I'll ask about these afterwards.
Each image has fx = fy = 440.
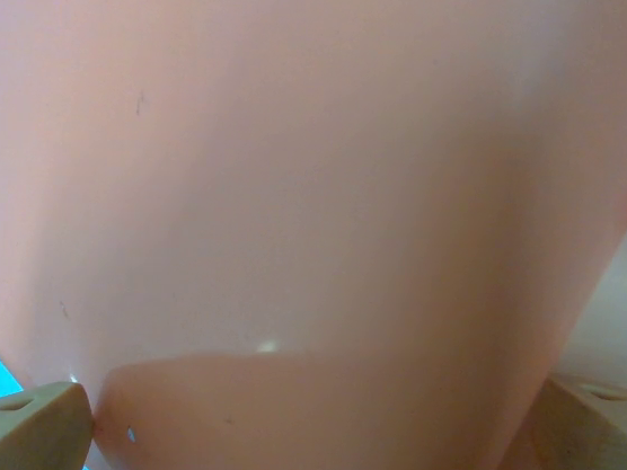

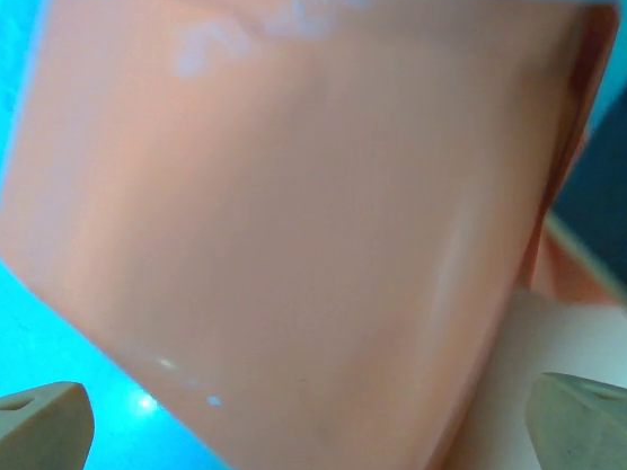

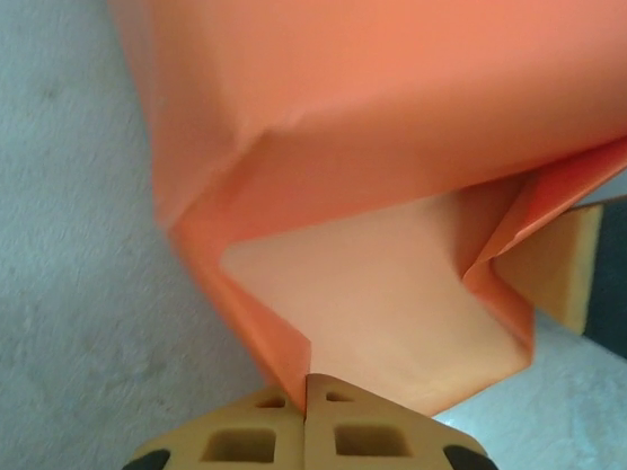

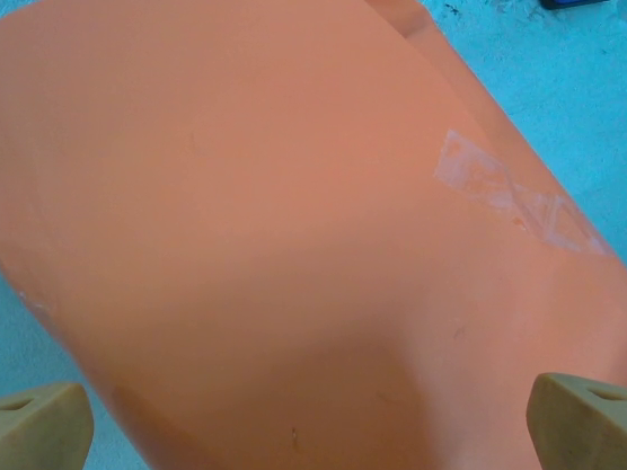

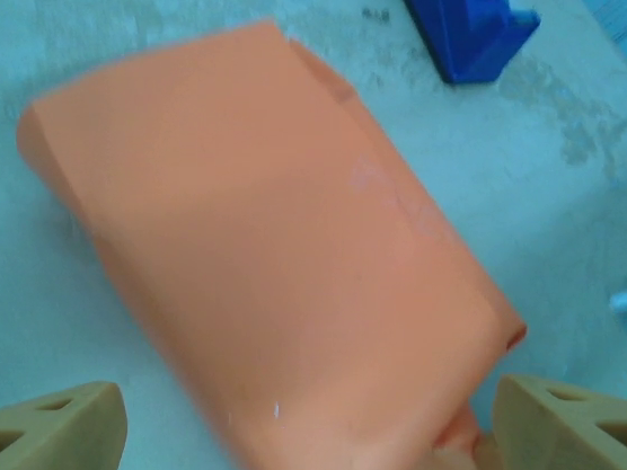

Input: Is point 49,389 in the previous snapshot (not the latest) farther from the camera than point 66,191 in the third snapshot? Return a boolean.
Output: false
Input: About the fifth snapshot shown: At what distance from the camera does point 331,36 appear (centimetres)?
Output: 35.7 cm
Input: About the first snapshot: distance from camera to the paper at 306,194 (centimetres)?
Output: 8.4 cm
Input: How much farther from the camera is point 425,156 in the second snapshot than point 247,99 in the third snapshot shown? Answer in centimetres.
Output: 5.3 cm
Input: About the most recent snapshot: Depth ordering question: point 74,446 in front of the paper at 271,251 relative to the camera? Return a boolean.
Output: true
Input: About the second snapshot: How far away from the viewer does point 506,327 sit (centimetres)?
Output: 15.7 cm
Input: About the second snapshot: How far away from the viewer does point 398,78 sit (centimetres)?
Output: 11.8 cm
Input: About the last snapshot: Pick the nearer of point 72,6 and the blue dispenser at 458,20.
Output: point 72,6
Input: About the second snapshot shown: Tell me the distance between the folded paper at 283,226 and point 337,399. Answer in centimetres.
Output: 4.8 cm
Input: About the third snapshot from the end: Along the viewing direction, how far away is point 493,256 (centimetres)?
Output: 13.7 cm
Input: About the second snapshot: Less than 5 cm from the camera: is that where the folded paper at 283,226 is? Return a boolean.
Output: false
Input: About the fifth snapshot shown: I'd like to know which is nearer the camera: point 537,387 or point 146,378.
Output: point 537,387
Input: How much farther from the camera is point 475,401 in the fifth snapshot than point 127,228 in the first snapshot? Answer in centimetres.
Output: 18.9 cm
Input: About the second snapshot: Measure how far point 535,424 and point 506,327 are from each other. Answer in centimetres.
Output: 6.8 cm
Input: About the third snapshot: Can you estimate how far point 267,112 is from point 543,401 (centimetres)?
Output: 14.4 cm
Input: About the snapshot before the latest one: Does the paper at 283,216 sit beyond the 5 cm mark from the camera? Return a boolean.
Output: true
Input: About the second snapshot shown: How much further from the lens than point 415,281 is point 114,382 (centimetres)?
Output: 13.8 cm
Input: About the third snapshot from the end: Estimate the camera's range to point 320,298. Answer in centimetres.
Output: 12.9 cm
